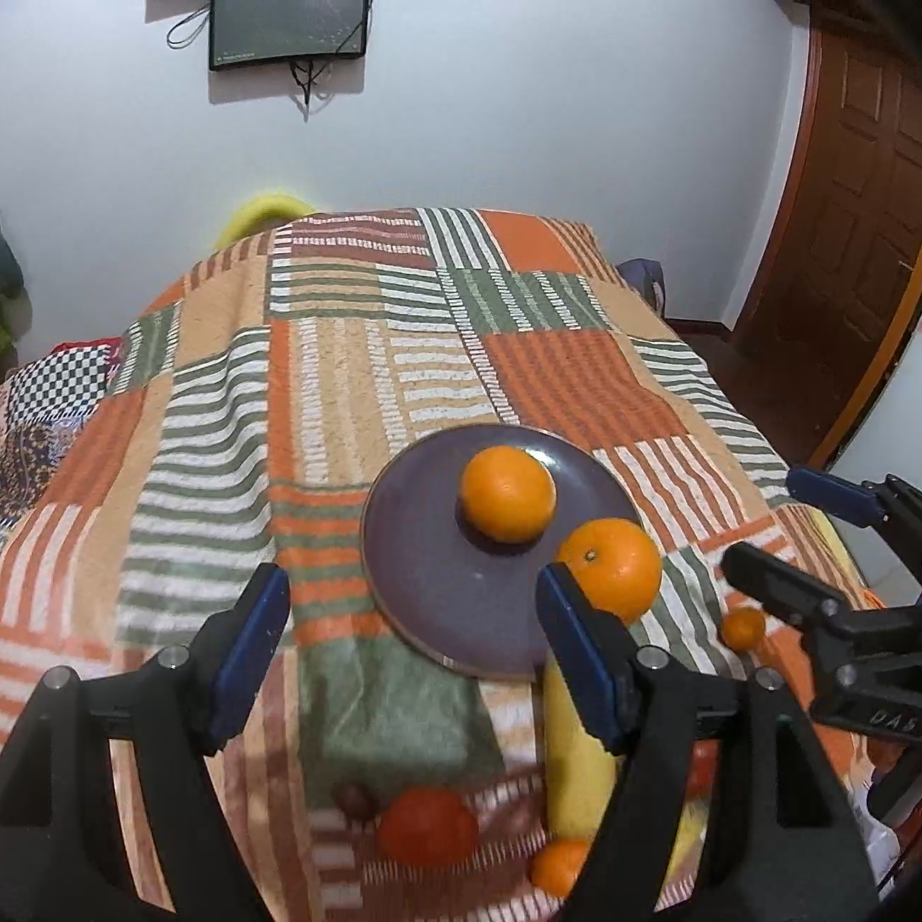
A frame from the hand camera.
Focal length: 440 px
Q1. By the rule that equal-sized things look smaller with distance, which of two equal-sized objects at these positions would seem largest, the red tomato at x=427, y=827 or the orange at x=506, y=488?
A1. the red tomato

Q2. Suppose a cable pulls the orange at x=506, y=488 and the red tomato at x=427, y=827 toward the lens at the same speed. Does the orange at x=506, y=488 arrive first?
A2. no

